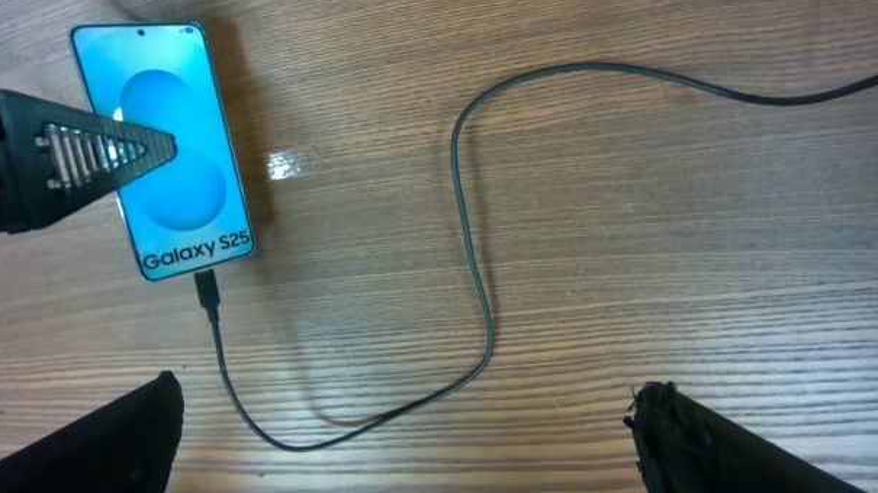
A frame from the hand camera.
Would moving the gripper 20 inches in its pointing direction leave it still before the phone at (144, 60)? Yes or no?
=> No.
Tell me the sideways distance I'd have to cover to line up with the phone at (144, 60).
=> Left 6.0 inches.
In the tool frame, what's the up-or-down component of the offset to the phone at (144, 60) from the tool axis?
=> Up 1.9 inches.
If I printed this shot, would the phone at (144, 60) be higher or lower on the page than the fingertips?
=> Higher.
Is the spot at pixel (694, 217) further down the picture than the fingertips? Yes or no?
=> No.
